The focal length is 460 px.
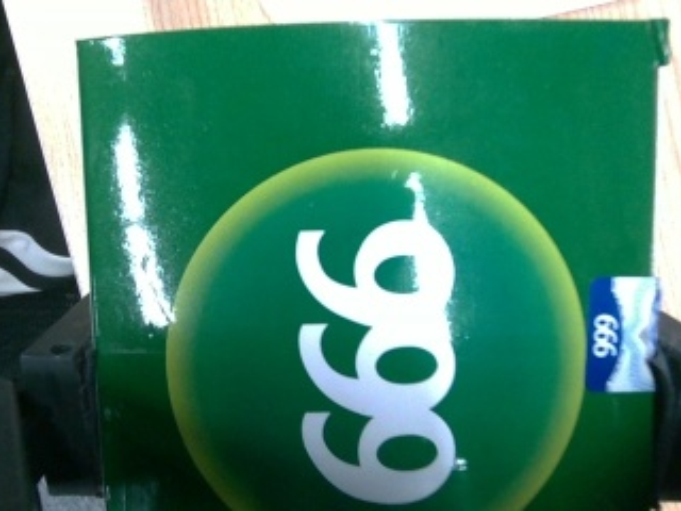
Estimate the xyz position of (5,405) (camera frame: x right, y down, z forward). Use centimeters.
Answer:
(-4.5, 2.0, 5.8)

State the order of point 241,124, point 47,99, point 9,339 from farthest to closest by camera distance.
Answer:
point 9,339 > point 47,99 > point 241,124

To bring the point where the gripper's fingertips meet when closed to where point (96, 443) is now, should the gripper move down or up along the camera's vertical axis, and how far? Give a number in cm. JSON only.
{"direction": "down", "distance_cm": 2.2}

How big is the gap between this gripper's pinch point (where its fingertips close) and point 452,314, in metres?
0.050

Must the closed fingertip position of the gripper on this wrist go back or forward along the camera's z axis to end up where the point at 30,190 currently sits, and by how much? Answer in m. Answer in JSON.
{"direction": "forward", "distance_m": 0.108}

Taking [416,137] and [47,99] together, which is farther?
[47,99]

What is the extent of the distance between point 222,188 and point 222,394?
29mm

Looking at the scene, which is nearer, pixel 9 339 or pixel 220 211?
pixel 220 211

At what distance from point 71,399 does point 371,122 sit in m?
0.058

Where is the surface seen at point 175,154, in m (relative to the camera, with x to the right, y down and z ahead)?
(-0.023, -0.014, 0.061)

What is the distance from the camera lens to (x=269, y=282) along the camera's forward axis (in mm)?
63

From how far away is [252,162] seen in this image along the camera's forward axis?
0.062 meters

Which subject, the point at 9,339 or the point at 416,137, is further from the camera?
the point at 9,339

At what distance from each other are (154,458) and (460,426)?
1.75 inches

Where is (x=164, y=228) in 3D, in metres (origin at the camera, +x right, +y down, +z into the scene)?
(-0.024, -0.004, 0.063)

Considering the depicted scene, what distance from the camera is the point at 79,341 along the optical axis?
6.7cm

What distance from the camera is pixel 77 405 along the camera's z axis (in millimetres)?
65

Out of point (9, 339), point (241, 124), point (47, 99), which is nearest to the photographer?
point (241, 124)

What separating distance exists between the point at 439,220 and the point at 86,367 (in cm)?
5.5

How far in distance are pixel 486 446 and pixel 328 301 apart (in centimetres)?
3.1

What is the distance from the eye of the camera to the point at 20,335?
250mm

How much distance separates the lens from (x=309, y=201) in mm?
62

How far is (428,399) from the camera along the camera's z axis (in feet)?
0.214

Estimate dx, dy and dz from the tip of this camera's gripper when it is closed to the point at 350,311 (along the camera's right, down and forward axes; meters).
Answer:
(0.000, 0.001, -0.049)

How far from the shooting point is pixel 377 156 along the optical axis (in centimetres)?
6.2

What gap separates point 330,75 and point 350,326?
3.4 cm

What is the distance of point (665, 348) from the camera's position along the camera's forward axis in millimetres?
72
